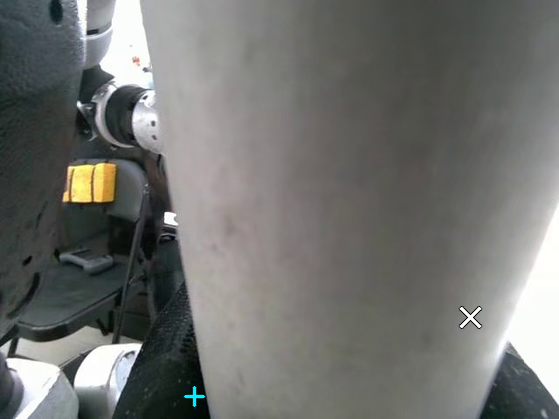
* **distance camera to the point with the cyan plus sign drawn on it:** 6.1 centimetres
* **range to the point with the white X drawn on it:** 5.1 centimetres
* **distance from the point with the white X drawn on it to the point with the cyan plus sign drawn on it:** 4.6 centimetres
